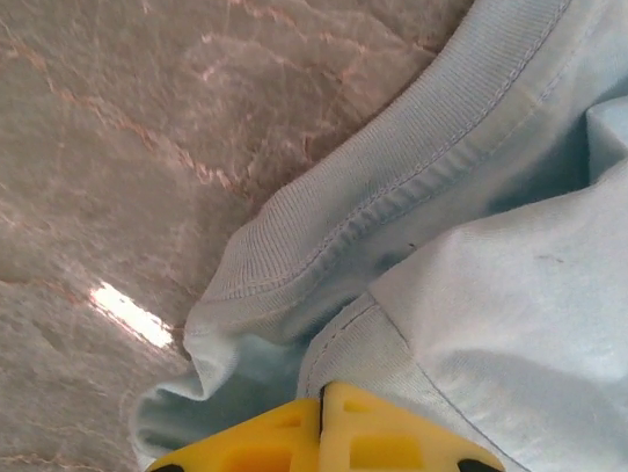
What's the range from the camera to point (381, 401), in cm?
About 8.4 cm
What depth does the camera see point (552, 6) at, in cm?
About 10.9 cm
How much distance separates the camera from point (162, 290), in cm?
About 12.7 cm
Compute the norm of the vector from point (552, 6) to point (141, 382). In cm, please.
About 14.9 cm
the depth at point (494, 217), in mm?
About 115 mm
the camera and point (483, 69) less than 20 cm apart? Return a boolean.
True
